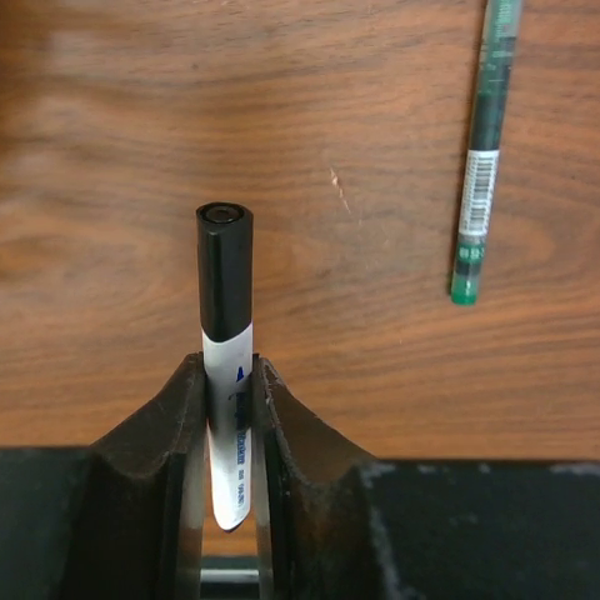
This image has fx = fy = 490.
To crop the dark pen @ (481, 150) out of the photo while keeping the white pen @ (226, 344), which edge should you trim from: top or bottom? Answer: top
Sliding a ruler held flat across the picture from its top edge downward, which of the white pen @ (226, 344) or the dark pen @ (481, 150) does the ruler reach first? Answer: the dark pen
If this photo were rotated a quarter turn clockwise, which part would the dark pen @ (481, 150) end up in, bottom or top? Answer: bottom
Tapping the dark pen @ (481, 150) on its left edge sends it which way, away from the centre or toward the centre of the image? Answer: away from the centre
